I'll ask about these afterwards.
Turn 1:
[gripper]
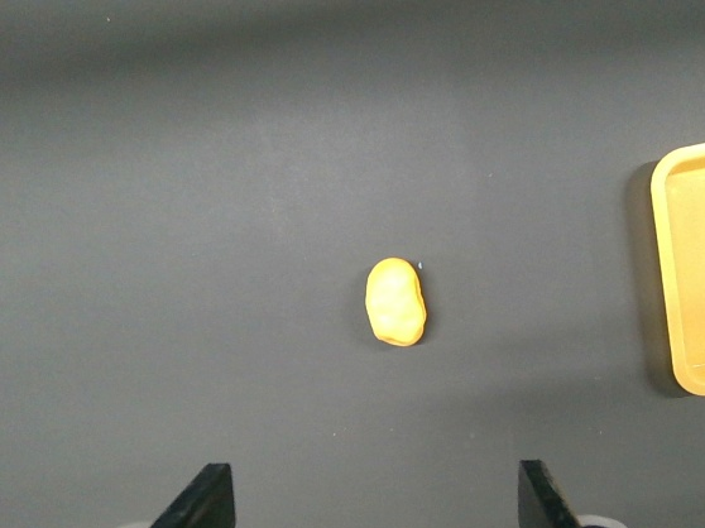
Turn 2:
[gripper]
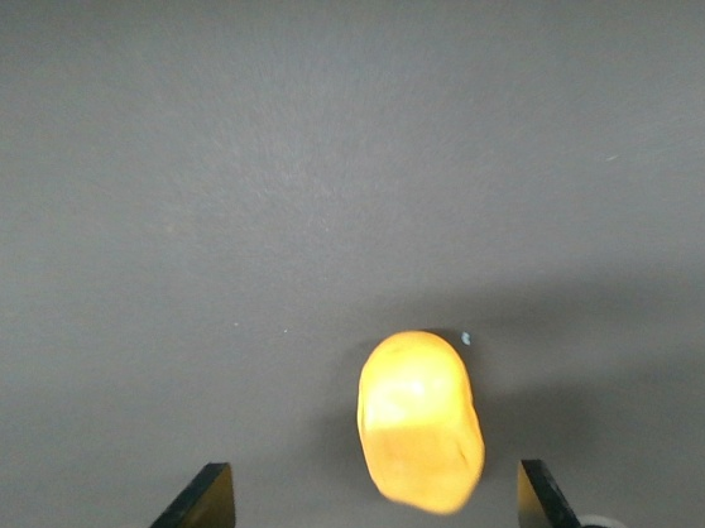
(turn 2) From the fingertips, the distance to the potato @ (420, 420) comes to 0.060 metres.
